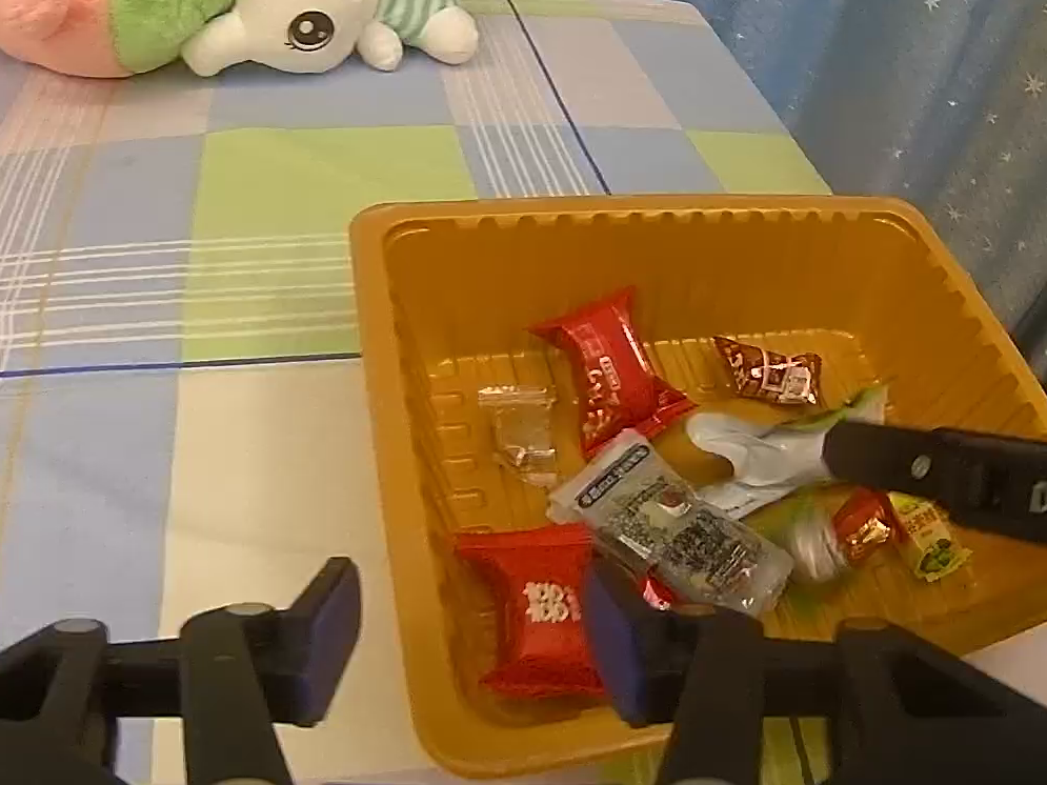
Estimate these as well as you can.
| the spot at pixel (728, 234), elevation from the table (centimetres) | 5.5 |
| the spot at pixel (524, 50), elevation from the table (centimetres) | 0.0 |
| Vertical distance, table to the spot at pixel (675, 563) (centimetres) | 2.5 |
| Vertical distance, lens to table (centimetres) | 25.8 |
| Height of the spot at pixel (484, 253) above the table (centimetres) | 4.8 |
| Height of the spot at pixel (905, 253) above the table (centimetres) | 5.6 |
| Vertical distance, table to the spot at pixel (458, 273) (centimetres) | 4.0 |
